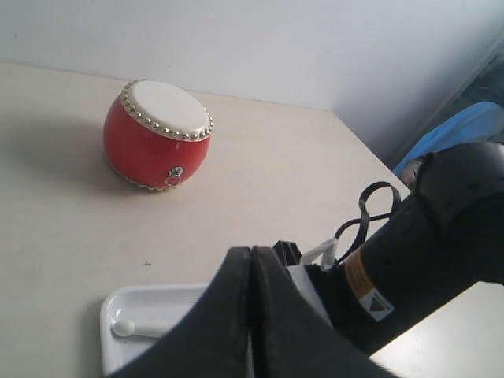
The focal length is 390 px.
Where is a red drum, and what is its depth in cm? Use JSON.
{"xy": [157, 134], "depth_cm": 45.9}
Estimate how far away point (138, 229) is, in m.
0.462
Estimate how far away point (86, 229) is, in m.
0.429
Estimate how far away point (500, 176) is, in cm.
21.8
